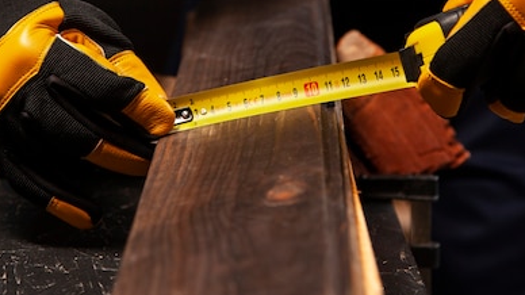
### How far into the scene is the tape measure, counting from the camera?
0.968 meters

### What's the distance between the tape measure near (317, 80) and pixel (382, 140)?
0.124 meters

### In this picture, how far from the camera is pixel (66, 53)?
0.948 meters

### Distance of pixel (382, 140) from the lens?
1.075 meters

### What's the depth to pixel (468, 27)?
0.940 meters

### What is the true 3D distance from pixel (30, 114) to pixel (66, 53)?
0.042 meters

### I want to know how far pixel (30, 114) is from the camera.
0.954 meters

